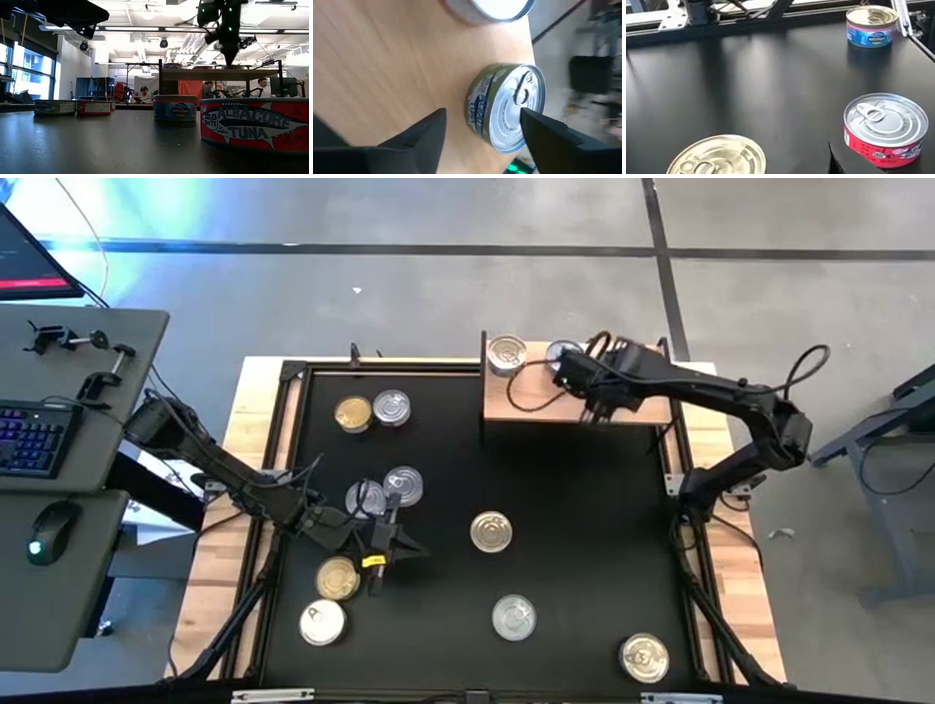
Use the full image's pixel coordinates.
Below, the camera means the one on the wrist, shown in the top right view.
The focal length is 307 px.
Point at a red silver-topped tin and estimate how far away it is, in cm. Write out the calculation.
Position in the image: (886, 127)
Opposite edges: (843, 130), (928, 130)
Size in pixels = 928 - 843 = 85 px
True size ≈ 8.2 cm
Distance from the camera = focal length * true size / size in pixels = 307 * 8.2 / 85 = 29.6 cm
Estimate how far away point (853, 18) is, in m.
0.510
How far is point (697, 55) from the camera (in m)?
0.519
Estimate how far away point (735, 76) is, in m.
0.459
